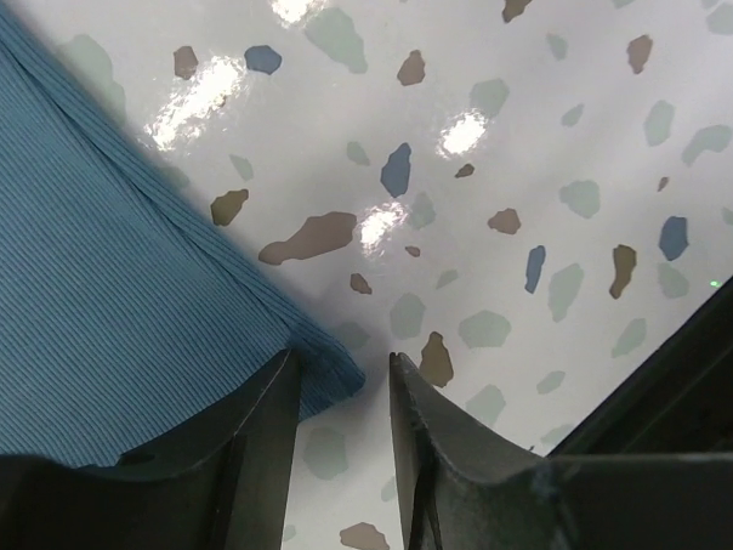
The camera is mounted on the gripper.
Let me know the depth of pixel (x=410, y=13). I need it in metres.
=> Roughly 0.136 meters.
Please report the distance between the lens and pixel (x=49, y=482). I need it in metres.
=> Roughly 0.032 meters.
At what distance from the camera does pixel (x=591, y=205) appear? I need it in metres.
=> Roughly 0.159 meters.
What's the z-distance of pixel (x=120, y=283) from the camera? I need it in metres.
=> Roughly 0.139 meters.
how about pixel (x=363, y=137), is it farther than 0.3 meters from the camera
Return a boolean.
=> False
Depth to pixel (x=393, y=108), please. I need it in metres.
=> Roughly 0.141 meters.
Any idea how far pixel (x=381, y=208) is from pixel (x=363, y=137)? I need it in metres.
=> Roughly 0.022 meters.
